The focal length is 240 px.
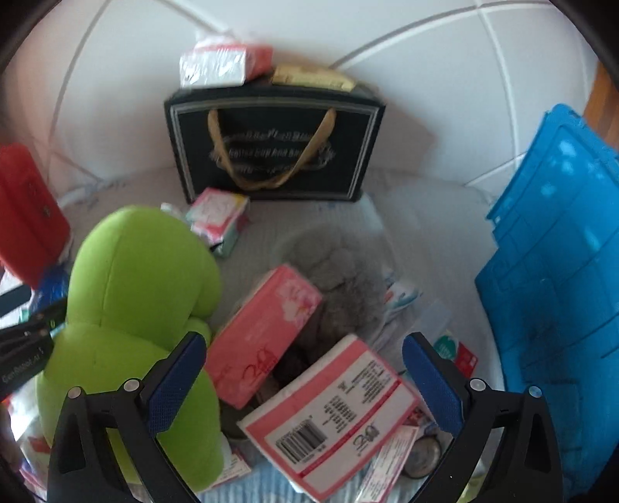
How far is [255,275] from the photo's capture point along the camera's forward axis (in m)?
0.282

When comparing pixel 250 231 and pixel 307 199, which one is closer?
pixel 250 231

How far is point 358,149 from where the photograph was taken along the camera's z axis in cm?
28.9

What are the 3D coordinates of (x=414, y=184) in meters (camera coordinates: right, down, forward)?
(0.224, -0.162, 0.433)

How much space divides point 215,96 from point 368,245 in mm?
272

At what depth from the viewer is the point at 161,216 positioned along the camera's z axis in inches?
5.47

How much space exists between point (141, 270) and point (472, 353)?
0.328m

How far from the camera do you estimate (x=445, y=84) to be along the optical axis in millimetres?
283

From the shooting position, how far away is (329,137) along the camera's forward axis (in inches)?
10.58

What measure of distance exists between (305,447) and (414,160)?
0.514m

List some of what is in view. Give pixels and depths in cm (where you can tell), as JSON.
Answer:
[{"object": "pink-and-white box", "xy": [333, 410], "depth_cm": 14.0}, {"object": "pink tissue pack", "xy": [262, 333], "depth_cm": 16.3}, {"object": "tape roll", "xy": [422, 456]}, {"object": "blue crate", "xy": [556, 247]}, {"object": "grey plush", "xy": [341, 271], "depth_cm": 19.8}, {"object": "black gift bag", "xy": [274, 143], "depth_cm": 26.9}]

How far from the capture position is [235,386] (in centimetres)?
14.3

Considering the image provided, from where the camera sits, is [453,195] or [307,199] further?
[453,195]

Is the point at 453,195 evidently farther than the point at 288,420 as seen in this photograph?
Yes

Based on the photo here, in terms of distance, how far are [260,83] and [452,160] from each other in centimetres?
43.7

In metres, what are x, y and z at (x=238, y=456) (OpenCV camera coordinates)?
(-0.060, 0.175, 0.159)

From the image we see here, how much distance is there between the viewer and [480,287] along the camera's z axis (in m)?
0.291

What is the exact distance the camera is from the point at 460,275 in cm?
31.3
